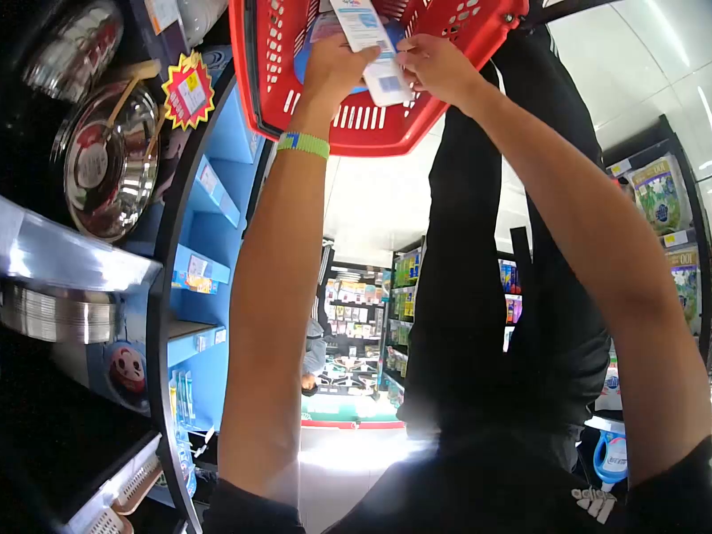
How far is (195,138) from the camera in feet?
1.22

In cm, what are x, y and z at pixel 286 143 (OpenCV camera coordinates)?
(-6.8, -11.6, 23.4)

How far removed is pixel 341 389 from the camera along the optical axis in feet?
13.39

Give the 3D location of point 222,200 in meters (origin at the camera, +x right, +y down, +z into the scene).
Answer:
(-0.373, -0.180, 0.679)

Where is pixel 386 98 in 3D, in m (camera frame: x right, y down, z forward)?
(0.034, -0.209, 0.293)

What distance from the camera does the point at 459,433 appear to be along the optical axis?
1.170 ft

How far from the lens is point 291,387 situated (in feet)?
0.71

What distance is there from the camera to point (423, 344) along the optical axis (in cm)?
39.8

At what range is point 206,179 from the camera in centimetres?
52.5

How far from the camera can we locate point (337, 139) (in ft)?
1.62

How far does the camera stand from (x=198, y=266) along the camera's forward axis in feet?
1.82

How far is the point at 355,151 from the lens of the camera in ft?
1.59
